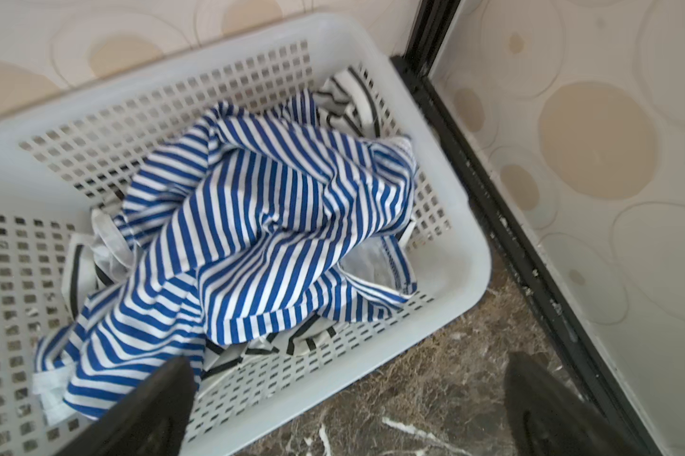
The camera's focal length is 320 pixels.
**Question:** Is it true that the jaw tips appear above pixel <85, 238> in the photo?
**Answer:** no

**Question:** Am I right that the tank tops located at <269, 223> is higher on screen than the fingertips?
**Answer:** yes

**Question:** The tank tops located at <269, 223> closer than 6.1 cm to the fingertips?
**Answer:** no

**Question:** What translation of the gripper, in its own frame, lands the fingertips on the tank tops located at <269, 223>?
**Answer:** 5.9 cm to the left / 3.7 cm down / 13.5 cm forward

